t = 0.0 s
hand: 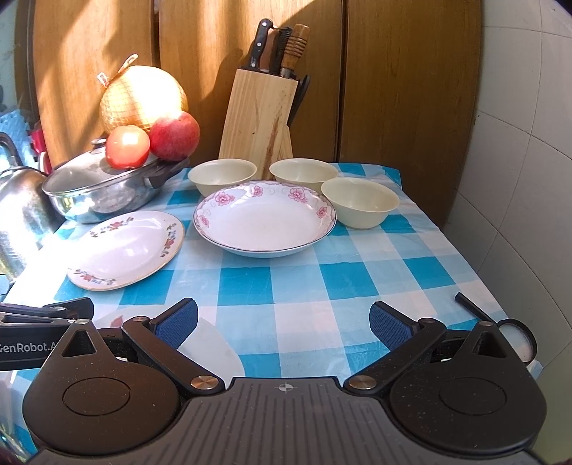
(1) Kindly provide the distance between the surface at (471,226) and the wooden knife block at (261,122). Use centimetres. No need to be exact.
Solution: 59 centimetres
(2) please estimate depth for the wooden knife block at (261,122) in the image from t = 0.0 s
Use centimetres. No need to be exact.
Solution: 44 centimetres
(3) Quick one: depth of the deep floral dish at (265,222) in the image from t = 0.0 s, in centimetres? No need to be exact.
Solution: 36 centimetres
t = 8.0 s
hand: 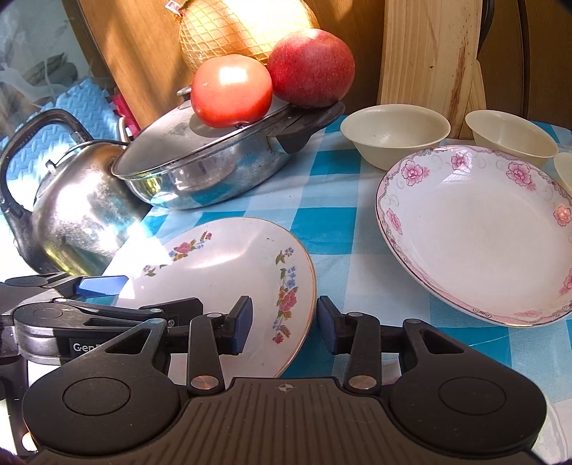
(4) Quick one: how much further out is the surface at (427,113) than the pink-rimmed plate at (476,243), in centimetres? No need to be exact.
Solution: 8 centimetres
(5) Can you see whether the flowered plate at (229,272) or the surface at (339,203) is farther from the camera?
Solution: The surface at (339,203)
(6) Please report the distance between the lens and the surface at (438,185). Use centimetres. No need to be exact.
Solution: 20 centimetres
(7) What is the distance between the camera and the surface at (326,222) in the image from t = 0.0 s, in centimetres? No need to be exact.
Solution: 33 centimetres
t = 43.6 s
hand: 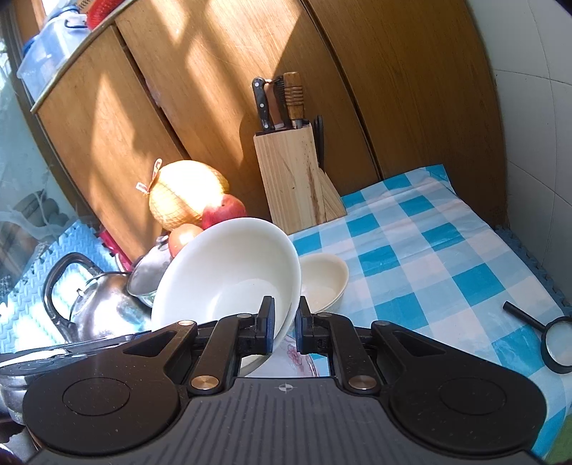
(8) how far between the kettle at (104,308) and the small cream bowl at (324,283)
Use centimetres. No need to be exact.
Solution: 45 centimetres
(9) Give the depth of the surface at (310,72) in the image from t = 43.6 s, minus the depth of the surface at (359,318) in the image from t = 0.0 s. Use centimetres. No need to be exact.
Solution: 21 centimetres
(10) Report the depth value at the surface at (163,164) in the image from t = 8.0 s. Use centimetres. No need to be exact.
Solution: 21 centimetres
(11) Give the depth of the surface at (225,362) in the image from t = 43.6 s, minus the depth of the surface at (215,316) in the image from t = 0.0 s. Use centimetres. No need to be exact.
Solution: -17 centimetres
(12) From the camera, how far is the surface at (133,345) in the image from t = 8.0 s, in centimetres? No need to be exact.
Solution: 7 centimetres
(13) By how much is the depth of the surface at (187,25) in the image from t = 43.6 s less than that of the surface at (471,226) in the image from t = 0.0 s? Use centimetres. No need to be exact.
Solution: 21 centimetres
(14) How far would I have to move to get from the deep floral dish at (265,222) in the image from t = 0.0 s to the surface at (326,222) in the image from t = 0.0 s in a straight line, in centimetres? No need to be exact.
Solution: 8 centimetres
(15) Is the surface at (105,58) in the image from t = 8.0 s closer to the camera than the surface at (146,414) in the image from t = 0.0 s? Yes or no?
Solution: No
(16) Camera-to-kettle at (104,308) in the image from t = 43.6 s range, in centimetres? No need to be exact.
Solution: 46 centimetres
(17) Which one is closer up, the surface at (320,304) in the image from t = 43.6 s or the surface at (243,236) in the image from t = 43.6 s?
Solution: The surface at (243,236) in the image from t = 43.6 s
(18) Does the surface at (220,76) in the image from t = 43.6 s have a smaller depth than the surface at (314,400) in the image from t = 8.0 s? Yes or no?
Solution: No
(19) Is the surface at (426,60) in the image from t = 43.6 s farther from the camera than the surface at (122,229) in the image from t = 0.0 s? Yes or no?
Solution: Yes
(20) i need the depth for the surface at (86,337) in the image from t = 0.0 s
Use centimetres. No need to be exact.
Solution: 7 centimetres
